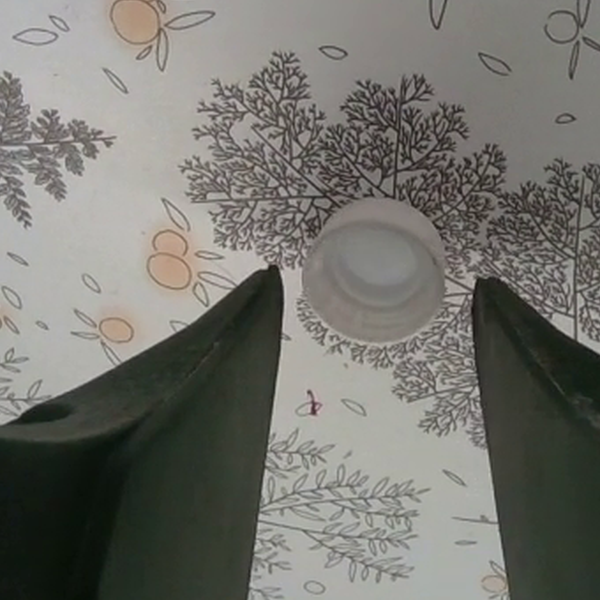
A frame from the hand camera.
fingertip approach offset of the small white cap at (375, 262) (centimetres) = 1
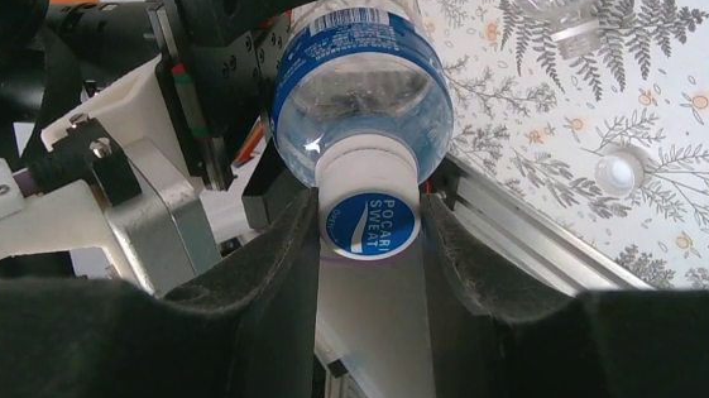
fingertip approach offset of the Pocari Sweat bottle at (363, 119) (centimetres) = 2
